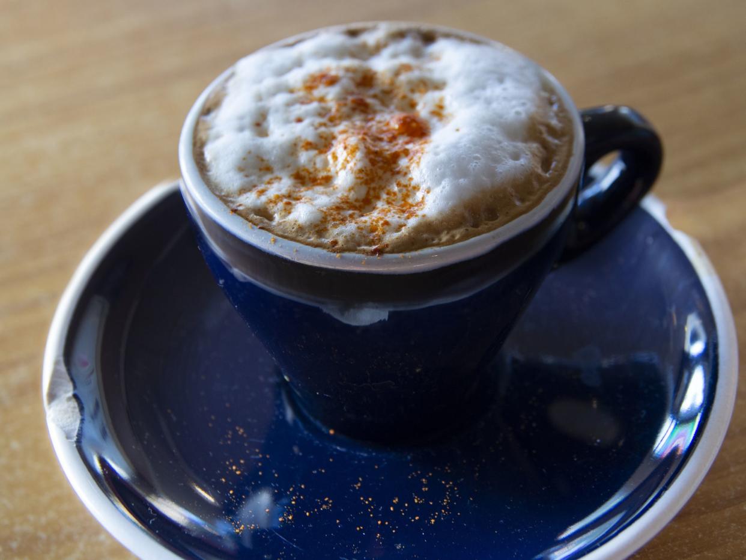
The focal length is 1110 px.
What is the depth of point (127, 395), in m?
0.208
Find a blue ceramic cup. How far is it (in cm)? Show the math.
Pixel: (414, 298)
Edges: (261, 340), (656, 172)
Apparent size = √((656 − 261)² + (340 − 172)²) = 429 px
Physical size ≈ 7.2 cm
Distance = focal length × physical size ÷ apparent size = 1110 × 7.2 ÷ 429 = 18.6 cm
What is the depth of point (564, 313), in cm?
23.0
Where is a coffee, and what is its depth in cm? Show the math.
Pixel: (382, 137)
Edges: (194, 143), (570, 134)
Apparent size = √((570 − 194)² + (143 − 134)²) = 376 px
Physical size ≈ 6.4 cm
Distance = focal length × physical size ÷ apparent size = 1110 × 6.4 ÷ 376 = 18.9 cm
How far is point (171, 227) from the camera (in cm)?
24.0
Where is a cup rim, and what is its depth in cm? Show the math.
Pixel: (381, 260)
Edges: (181, 188), (575, 182)
Apparent size = √((575 − 181)² + (188 − 182)²) = 394 px
Physical size ≈ 6.2 cm
Distance = focal length × physical size ÷ apparent size = 1110 × 6.2 ÷ 394 = 17.5 cm
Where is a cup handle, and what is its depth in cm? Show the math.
Pixel: (616, 175)
Edges: (570, 258), (634, 110)
Apparent size = √((634 − 570)² + (258 − 110)²) = 161 px
Physical size ≈ 3.2 cm
Distance = focal length × physical size ÷ apparent size = 1110 × 3.2 ÷ 161 = 22.1 cm
